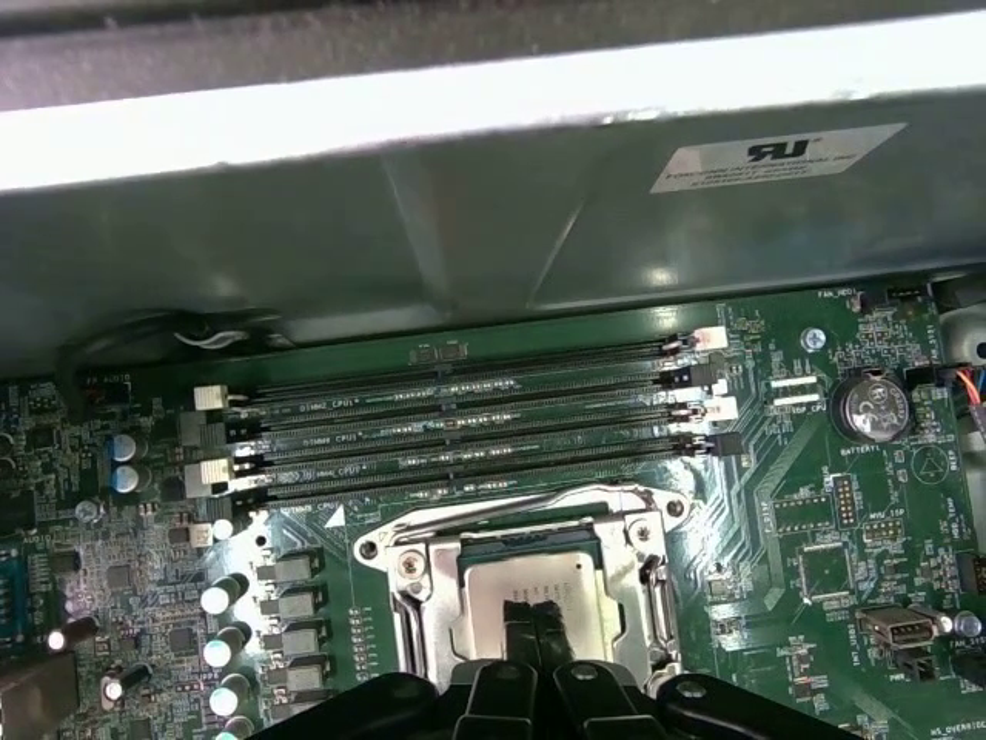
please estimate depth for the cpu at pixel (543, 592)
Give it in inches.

7.0

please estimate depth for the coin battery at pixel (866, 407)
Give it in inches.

7.4

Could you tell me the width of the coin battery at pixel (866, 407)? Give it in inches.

0.9

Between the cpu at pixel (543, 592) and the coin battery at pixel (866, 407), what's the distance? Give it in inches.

4.5

